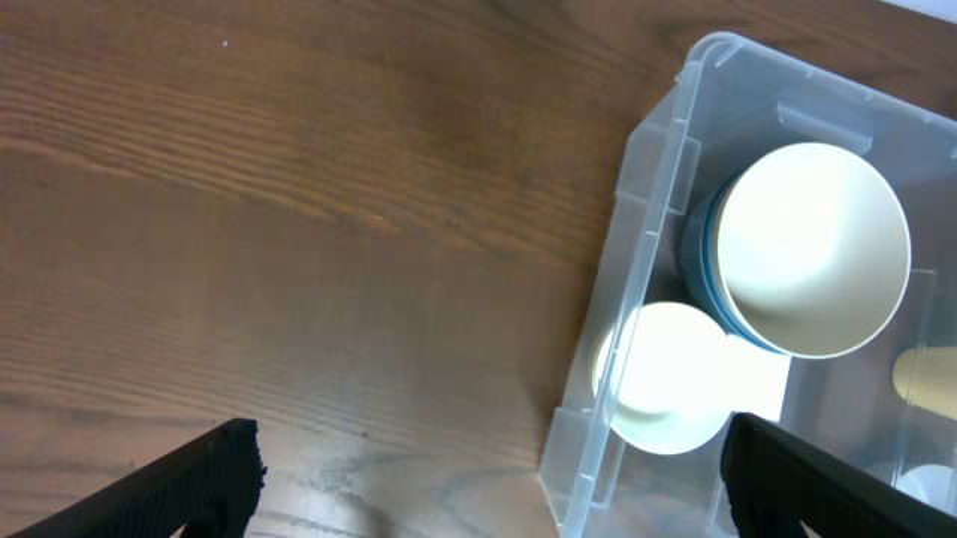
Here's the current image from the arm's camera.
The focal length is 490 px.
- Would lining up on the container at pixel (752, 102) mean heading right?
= yes
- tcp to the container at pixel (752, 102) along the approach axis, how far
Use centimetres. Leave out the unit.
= 33.6
